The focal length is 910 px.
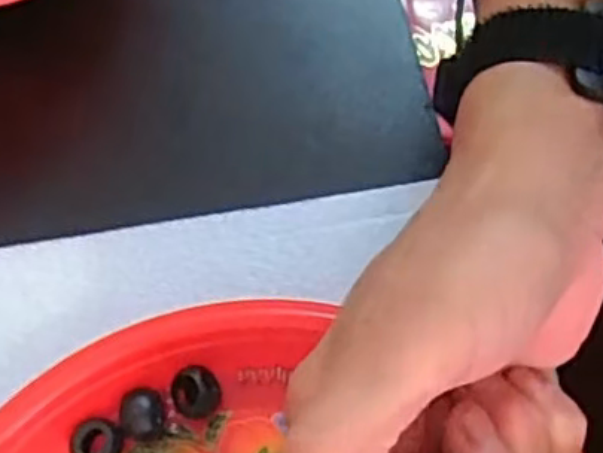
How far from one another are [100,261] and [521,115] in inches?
6.69

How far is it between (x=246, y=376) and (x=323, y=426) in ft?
0.427

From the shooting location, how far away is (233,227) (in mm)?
339

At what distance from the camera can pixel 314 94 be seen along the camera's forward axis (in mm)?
404

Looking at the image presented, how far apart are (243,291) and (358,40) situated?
127 mm

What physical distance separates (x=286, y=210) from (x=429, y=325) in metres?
0.150

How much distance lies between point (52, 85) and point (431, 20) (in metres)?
0.378

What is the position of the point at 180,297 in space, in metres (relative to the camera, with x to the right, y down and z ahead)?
(-0.044, 0.026, 0.333)

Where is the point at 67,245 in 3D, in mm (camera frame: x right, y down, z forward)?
(-87, 7, 336)

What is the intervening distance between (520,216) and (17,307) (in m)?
0.198

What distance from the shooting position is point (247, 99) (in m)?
0.409

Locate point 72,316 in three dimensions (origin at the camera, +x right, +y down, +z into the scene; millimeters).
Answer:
(-84, 33, 330)

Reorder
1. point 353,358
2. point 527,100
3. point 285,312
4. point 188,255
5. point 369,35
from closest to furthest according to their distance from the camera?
point 353,358 → point 527,100 → point 285,312 → point 188,255 → point 369,35

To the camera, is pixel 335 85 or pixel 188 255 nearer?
pixel 188 255

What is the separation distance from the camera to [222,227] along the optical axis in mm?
339

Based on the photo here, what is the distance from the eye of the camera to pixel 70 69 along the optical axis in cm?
39.8

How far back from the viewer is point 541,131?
0.232 meters

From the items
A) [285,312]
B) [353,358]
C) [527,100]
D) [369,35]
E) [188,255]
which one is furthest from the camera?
[369,35]

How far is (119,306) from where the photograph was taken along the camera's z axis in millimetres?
331

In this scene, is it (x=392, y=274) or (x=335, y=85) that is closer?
(x=392, y=274)

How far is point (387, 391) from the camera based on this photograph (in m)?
0.192

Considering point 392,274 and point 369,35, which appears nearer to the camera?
point 392,274

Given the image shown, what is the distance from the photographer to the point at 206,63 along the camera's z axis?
402mm
